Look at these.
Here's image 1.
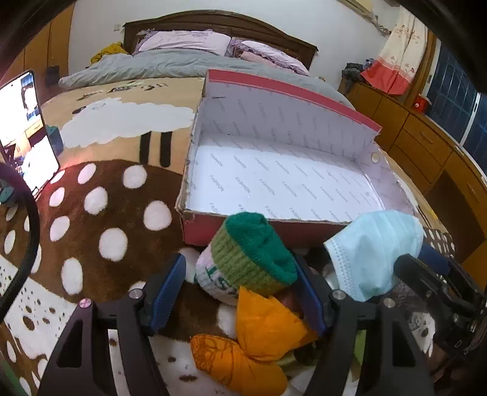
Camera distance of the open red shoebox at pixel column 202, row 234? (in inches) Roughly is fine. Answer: roughly 5 inches
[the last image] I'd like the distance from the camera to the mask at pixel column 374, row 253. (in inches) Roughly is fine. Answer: roughly 4 inches
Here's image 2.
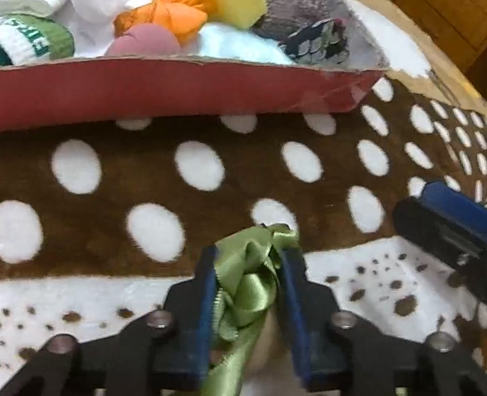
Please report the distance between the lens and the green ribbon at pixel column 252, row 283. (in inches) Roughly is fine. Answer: roughly 4 inches
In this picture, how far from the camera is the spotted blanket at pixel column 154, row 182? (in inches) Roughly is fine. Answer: roughly 6 inches
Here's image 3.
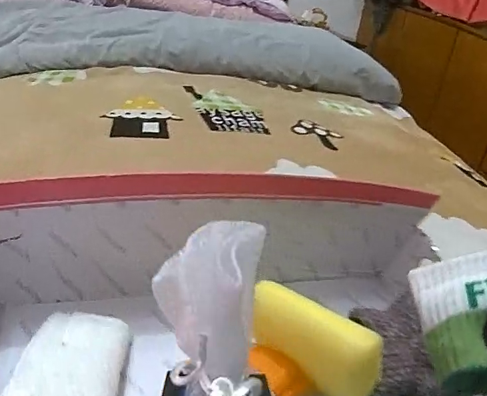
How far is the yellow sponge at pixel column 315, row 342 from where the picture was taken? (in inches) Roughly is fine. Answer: roughly 7 inches
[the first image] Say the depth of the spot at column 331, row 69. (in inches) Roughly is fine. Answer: roughly 61 inches
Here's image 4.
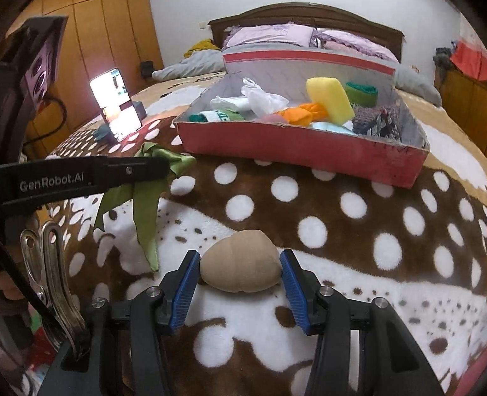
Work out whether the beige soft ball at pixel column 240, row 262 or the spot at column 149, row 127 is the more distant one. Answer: the spot at column 149, row 127
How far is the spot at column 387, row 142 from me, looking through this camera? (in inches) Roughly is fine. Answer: roughly 5 inches
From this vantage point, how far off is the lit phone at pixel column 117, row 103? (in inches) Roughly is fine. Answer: roughly 12 inches
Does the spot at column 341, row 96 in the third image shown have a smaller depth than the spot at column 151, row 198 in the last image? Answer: no
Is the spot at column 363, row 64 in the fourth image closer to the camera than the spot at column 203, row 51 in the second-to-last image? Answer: yes
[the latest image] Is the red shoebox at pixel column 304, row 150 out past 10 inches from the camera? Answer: no
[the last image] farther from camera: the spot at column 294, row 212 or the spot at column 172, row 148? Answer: the spot at column 172, row 148
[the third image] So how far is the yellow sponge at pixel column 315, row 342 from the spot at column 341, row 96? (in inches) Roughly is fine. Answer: roughly 34 inches
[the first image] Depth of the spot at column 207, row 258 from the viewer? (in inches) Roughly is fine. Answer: roughly 4 inches
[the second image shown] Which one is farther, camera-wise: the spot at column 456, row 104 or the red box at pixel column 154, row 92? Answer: the spot at column 456, row 104
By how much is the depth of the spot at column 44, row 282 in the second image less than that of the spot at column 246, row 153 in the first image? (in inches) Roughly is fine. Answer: 4 inches
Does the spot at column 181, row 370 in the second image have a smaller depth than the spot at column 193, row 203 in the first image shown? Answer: yes
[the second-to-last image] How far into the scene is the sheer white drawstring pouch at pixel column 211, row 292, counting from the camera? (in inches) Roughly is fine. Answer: roughly 4 inches
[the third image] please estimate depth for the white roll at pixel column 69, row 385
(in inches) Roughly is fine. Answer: roughly 6 inches
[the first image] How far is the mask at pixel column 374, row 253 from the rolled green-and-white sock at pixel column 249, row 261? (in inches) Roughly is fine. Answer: roughly 3 inches
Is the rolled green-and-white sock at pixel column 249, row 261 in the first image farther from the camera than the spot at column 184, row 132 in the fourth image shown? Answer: no
